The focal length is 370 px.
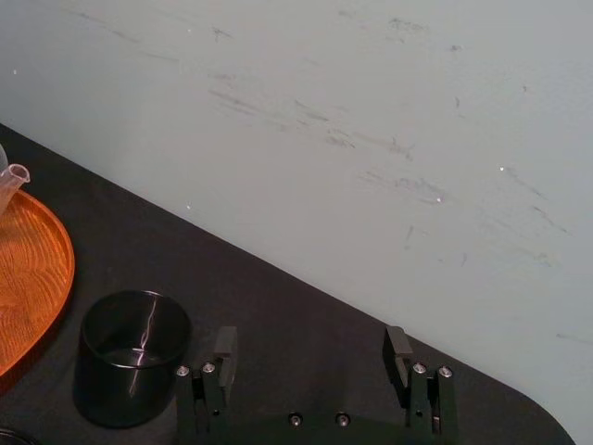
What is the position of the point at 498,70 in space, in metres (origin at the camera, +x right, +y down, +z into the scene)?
(0.179, -0.140, 0.322)

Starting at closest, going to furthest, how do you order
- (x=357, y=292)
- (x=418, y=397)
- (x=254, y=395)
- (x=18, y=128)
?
(x=418, y=397) < (x=254, y=395) < (x=357, y=292) < (x=18, y=128)

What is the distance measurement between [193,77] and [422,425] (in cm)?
40.7

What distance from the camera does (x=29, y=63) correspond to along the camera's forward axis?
18.72 inches

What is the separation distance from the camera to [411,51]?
1.110ft

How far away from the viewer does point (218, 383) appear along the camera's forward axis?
0.480ft

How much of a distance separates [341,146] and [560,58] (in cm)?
20.3

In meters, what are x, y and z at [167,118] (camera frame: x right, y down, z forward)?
(-0.160, -0.134, 0.441)

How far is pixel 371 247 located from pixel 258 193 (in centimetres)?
14.7

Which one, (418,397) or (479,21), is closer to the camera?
(418,397)

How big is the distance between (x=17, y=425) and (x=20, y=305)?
9.7 centimetres

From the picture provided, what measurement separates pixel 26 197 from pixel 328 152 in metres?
0.32

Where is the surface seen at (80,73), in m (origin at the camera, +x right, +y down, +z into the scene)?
(-0.276, -0.195, 0.457)

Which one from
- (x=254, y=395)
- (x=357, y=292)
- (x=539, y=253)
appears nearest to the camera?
(x=254, y=395)

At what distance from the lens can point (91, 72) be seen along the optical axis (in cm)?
45.1

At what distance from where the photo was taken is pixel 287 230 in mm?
445

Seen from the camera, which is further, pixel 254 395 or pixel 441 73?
pixel 441 73

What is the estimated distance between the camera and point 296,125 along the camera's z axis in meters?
0.40

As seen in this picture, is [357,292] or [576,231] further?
[357,292]

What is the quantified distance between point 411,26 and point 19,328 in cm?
40.4

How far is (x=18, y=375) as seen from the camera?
0.23m

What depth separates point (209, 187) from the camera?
1.499 ft

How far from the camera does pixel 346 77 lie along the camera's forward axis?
0.36m
